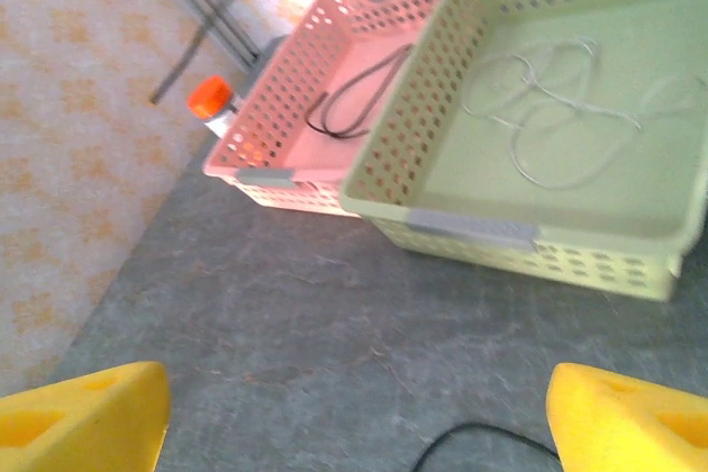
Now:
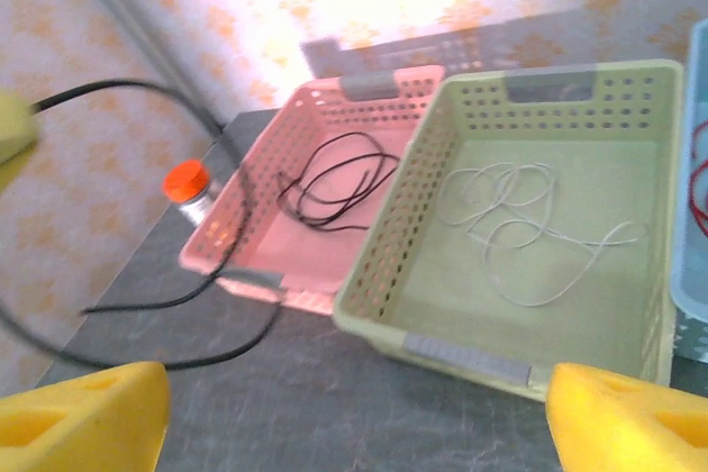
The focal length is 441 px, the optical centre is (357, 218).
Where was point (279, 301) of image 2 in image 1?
[303, 208]
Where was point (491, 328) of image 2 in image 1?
[515, 214]
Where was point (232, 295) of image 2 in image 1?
[261, 206]
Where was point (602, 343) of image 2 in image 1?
[639, 218]
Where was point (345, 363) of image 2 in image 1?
[365, 260]
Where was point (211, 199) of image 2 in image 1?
[235, 113]
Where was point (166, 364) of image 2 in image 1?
[203, 275]
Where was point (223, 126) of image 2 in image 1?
[257, 55]
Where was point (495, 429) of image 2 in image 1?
[513, 313]
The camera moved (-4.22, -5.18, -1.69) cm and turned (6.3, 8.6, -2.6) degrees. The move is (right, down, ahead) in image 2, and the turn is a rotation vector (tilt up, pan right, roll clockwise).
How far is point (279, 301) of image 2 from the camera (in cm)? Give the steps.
In image 1: (303, 208)
Lens distortion: small
Without the rotation = (303, 208) rotated by (-6.3, -8.6, 2.6) degrees = (233, 253)
Shift in y = 253 - 301 = -48 px
Pixels from centre = 253 - 218 = 35 px
Depth = (focal length * move down - pixels from centre * move ahead) / shift = (441 * (-5.18) - 35 * (-1.69)) / (-48) = (-2284.38 - (-59.15)) / (-48) = -2225.23 / (-48) = 46.4 cm
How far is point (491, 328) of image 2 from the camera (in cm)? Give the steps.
In image 1: (515, 214)
Lens distortion: small
Without the rotation = (515, 214) rotated by (-6.3, -8.6, 2.6) degrees = (443, 267)
Shift in y = 267 - 328 = -61 px
Pixels from centre = 267 - 218 = 49 px
Depth = (focal length * move down - pixels from centre * move ahead) / shift = (441 * (-5.18) - 49 * (-1.69)) / (-61) = (-2284.38 - (-82.81)) / (-61) = -2201.57 / (-61) = 36.1 cm
